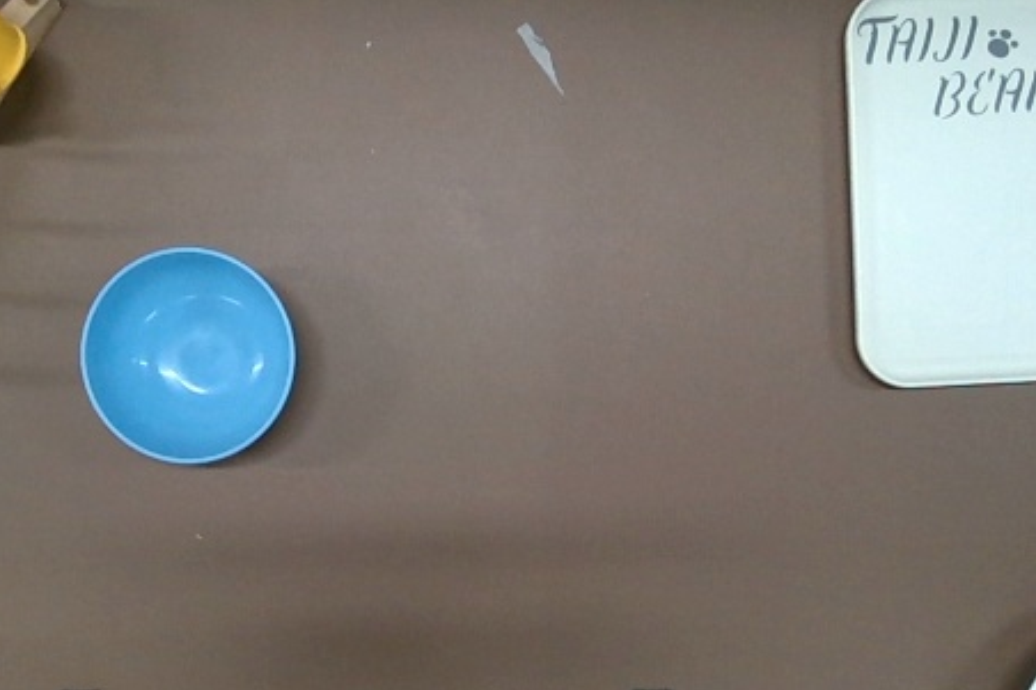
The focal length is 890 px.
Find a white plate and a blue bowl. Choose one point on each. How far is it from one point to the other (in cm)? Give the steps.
White plate: pixel (998, 95), depth ≈ 57.9 cm
Blue bowl: pixel (186, 354), depth ≈ 58.7 cm
Difference in the image plane ≈ 56.1 cm
Depth difference = 58.7 − 57.9 = 0.8 cm
Total distance = √(difference in the image plane² + depth difference²) = √(56.1² + 0.8²) = 56.1 cm
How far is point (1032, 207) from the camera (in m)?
0.580
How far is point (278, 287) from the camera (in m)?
0.595
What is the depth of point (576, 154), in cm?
58.8
